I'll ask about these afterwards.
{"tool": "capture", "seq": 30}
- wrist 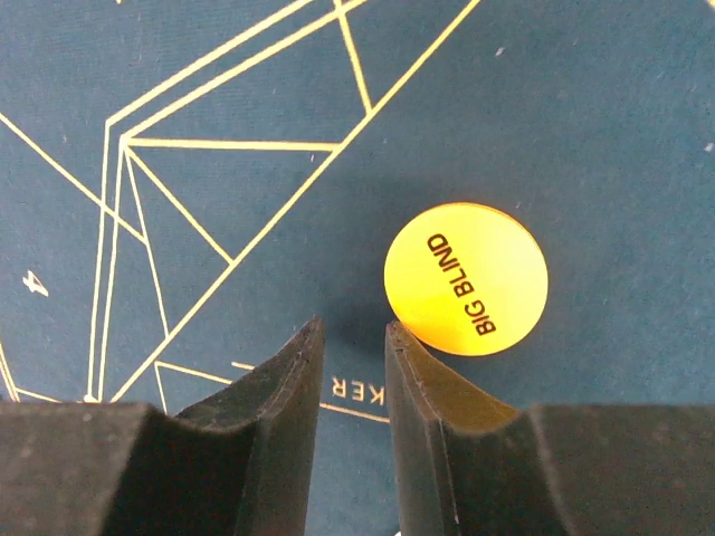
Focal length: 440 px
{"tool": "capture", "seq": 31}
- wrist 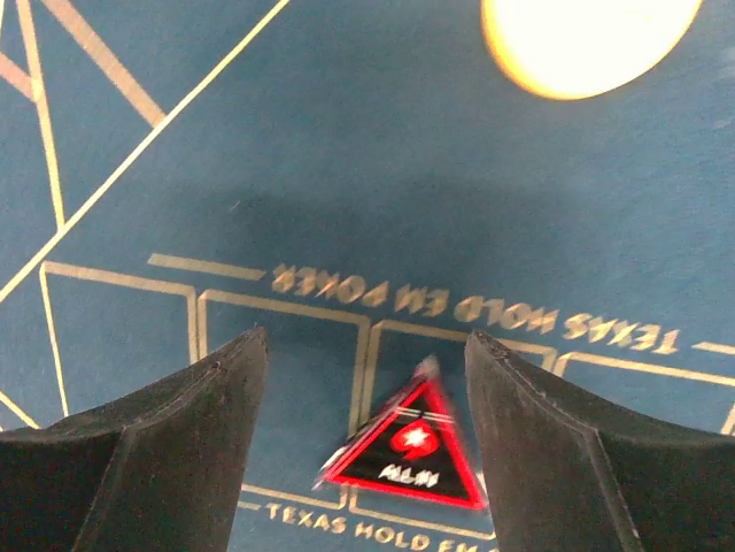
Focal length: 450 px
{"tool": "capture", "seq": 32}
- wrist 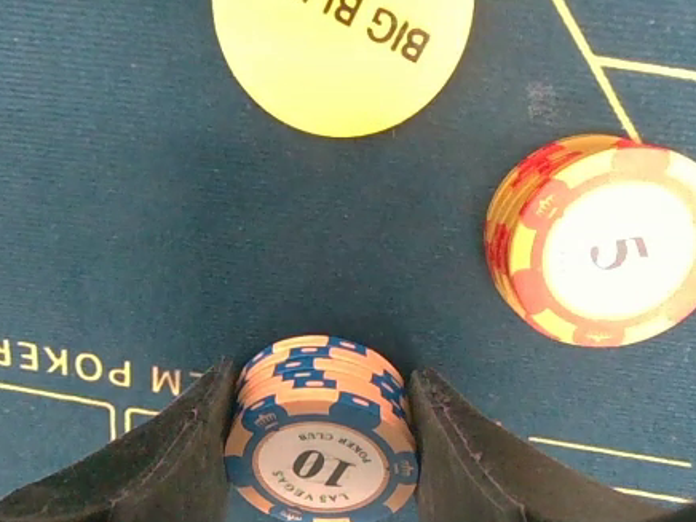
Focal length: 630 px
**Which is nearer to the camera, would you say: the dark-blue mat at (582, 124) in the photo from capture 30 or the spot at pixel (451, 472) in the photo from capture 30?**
the spot at pixel (451, 472) in the photo from capture 30

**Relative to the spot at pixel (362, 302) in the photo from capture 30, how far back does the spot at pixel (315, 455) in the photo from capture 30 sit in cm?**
4 cm

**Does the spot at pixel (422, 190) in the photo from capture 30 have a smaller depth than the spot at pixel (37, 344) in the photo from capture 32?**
yes

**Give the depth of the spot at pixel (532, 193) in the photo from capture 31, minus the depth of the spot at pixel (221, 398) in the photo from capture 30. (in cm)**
5 cm

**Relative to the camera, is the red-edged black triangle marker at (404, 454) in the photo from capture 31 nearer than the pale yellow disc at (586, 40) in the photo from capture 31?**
no

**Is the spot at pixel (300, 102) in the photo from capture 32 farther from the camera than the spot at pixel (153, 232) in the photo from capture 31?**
no

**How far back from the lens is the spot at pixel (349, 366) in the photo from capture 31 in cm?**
16 cm

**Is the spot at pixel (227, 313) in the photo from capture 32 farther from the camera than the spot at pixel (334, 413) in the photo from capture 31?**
no

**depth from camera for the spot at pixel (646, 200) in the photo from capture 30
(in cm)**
11 cm

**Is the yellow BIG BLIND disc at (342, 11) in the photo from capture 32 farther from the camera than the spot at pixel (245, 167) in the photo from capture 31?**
no

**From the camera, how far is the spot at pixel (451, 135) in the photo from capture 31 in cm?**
13 cm

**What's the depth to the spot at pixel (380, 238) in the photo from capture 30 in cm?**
14 cm

